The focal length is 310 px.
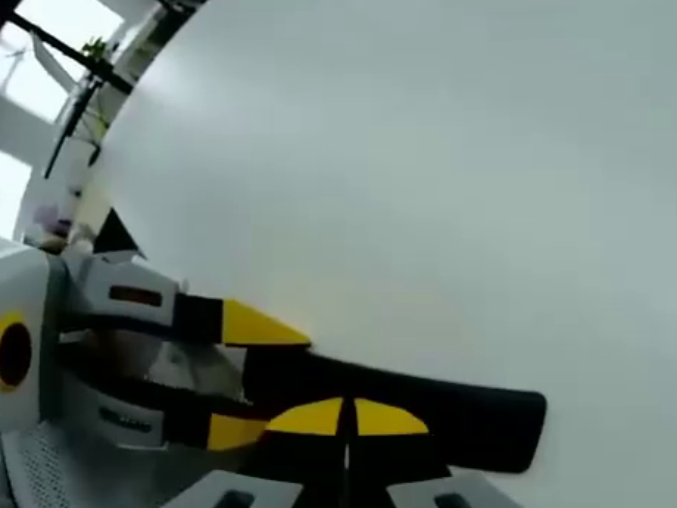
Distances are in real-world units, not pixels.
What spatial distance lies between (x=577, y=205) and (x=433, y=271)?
8.4 cm

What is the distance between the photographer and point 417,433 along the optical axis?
82 millimetres

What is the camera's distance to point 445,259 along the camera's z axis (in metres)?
0.147

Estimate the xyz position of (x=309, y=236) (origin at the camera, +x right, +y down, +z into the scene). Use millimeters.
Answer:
(-17, -11, 187)

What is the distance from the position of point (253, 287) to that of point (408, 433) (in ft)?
0.458

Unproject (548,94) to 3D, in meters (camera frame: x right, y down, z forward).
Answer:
(0.126, -0.096, 0.138)

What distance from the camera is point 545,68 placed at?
141 mm

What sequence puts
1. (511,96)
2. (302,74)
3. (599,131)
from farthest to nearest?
(302,74) → (511,96) → (599,131)

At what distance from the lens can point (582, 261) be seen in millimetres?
114

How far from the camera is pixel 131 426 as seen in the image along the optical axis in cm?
11.0

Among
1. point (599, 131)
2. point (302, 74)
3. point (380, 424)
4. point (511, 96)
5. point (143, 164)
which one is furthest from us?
point (143, 164)

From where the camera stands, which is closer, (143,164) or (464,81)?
(464,81)

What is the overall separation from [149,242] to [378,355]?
10.00 inches

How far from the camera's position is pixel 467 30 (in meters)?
0.176

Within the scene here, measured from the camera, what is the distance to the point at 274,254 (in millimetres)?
195

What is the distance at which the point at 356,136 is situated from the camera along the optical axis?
0.192 meters

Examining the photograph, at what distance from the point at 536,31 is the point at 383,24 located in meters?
0.131

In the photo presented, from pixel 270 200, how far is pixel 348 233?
68 millimetres

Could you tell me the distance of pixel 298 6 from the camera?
0.970ft

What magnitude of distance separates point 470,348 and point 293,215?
13.0cm

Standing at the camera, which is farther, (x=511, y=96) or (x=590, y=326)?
(x=511, y=96)

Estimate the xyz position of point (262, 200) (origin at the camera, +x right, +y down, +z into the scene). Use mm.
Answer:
(-53, -37, 213)

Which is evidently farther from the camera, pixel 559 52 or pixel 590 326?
pixel 559 52
